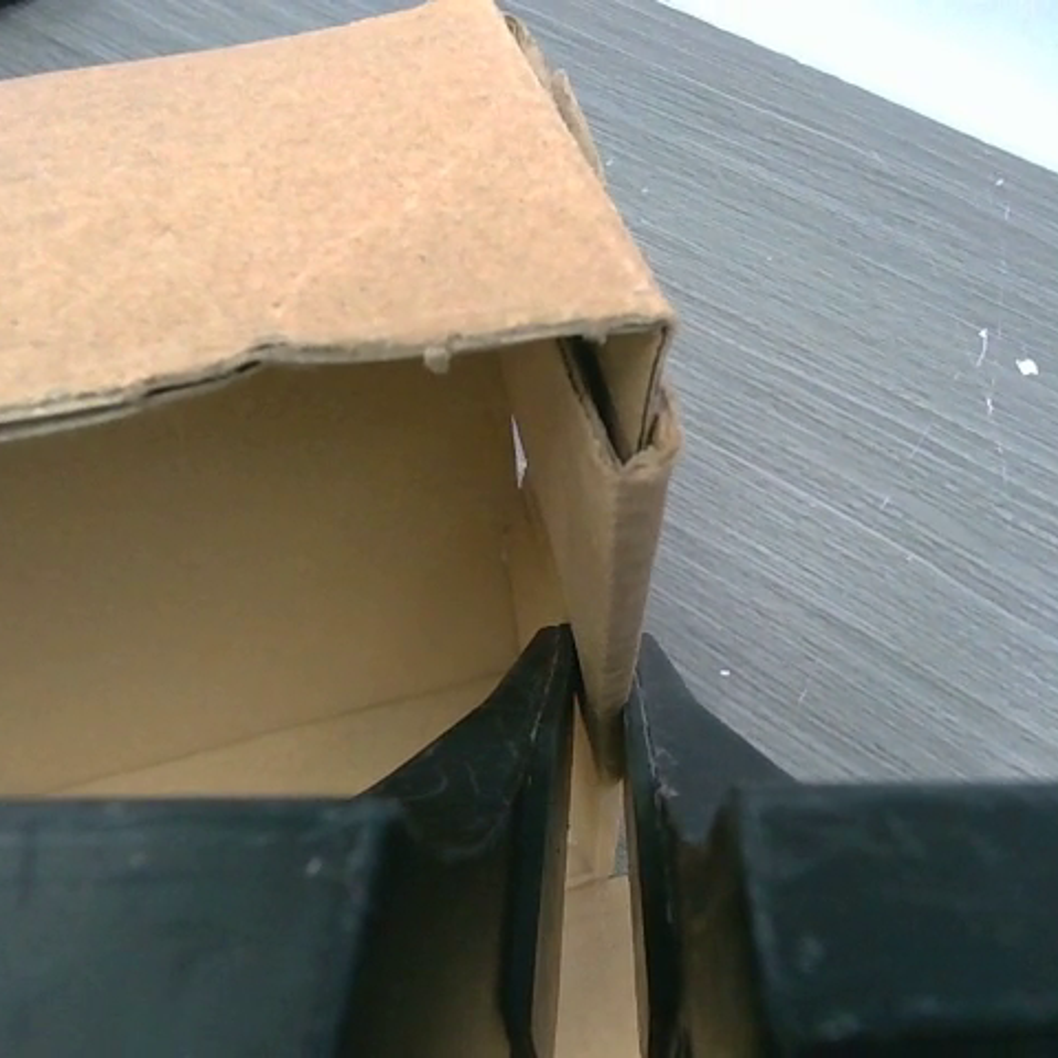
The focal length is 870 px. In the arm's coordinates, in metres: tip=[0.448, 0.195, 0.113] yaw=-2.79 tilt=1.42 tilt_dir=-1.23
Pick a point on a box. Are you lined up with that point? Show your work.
Box: at (294, 417)
Spot straight below the gripper: (590, 642)
Gap right in the image ≈ -0.055 m
Gap up in the image ≈ 0.041 m
Image right, in the arm's axes = (cos(yaw), sin(yaw)) = (cos(-2.79), sin(-2.79)) = (-0.939, -0.344)
Image up, in the arm's axes = (-sin(yaw), cos(yaw)) = (0.344, -0.939)
Move = gap right × image right + gap up × image up = -0.055 × (-0.939, -0.344) + 0.041 × (0.344, -0.939) = (0.066, -0.020) m
Goal = tip + move = (0.448, 0.195) + (0.066, -0.020) = (0.514, 0.175) m
Distance to move = √(0.066² + (-0.020)²) = 0.069 m
Lined up (within 0.02 m)? 0.069 ≥ 0.02, so no
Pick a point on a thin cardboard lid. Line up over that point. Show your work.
Thin cardboard lid: at (373, 188)
Spot straight below the gripper: (590, 642)
Gap right in the image ≈ -0.028 m
Gap up in the image ≈ 0.021 m
Image right, in the arm's axes = (cos(yaw), sin(yaw)) = (cos(-2.79), sin(-2.79)) = (-0.939, -0.344)
Image up, in the arm's axes = (-sin(yaw), cos(yaw)) = (0.344, -0.939)
Move = gap right × image right + gap up × image up = -0.028 × (-0.939, -0.344) + 0.021 × (0.344, -0.939) = (0.034, -0.010) m
Goal = tip + move = (0.448, 0.195) + (0.034, -0.010) = (0.482, 0.185) m
Distance to move = √(0.034² + (-0.010)²) = 0.035 m
Lined up already (within 0.02 m)? 0.035 ≥ 0.02, so no
